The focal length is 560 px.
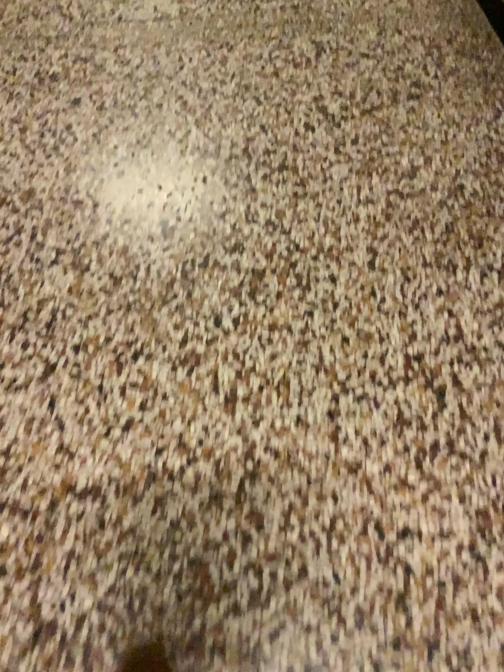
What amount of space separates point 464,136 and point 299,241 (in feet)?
2.17

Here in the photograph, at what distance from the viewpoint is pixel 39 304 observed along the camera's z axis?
1.29 metres

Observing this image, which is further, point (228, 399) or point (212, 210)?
point (212, 210)

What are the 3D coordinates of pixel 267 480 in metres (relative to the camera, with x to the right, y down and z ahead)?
(0.03, 0.30, 1.11)

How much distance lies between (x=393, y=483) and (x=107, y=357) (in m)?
0.66

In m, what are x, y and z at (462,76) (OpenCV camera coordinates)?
(0.68, -0.82, 1.81)

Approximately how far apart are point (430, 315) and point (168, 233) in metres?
0.67

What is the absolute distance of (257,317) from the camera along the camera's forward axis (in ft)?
4.26

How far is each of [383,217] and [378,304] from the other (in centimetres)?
28

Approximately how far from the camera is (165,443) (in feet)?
3.73

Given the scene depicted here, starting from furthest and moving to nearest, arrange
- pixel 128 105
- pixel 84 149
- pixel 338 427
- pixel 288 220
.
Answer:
1. pixel 128 105
2. pixel 84 149
3. pixel 288 220
4. pixel 338 427

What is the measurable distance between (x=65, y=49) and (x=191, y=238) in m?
0.88

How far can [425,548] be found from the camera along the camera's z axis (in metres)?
1.05

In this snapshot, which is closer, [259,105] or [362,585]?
[362,585]

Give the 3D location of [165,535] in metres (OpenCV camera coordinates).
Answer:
(-0.16, 0.39, 1.05)

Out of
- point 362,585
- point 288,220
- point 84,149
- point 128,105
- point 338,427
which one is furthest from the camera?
point 128,105

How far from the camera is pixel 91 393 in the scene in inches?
46.7

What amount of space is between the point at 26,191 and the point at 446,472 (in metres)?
1.23

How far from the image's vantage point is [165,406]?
1.18m

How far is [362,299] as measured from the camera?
1.34 meters

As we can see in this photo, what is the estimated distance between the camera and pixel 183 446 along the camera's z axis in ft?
3.73

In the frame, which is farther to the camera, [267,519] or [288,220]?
[288,220]

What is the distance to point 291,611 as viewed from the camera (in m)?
0.99
